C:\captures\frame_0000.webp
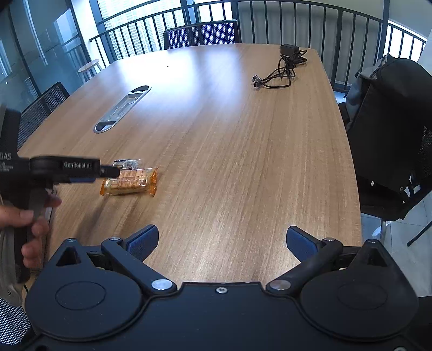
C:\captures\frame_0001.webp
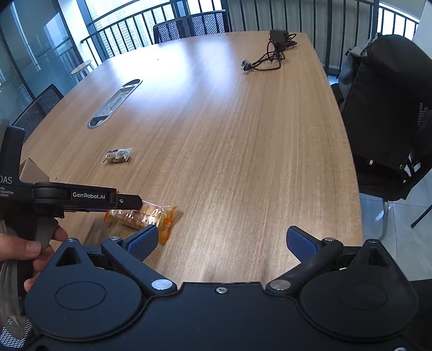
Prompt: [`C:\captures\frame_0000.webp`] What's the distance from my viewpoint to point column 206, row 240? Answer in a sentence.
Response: Its depth is about 25.4 cm.

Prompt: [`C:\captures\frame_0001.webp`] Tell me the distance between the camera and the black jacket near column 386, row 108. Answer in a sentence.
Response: It's 37.5 cm away.

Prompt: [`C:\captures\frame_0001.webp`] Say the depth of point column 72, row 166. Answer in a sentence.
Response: I'd say 37.8 cm.

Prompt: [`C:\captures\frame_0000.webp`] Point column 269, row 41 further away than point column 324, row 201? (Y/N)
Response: Y.

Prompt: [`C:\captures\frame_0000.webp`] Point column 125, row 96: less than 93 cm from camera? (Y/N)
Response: Y.

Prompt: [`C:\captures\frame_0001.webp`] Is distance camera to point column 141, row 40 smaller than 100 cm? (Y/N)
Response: N.

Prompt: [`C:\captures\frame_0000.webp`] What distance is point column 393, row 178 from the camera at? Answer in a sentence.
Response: That's 44.8 cm.

